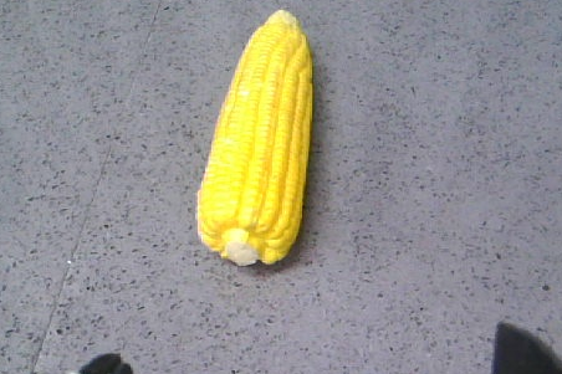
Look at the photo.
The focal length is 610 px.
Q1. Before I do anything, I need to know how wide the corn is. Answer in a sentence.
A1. From the image, the width of the corn is estimated at 48 mm.

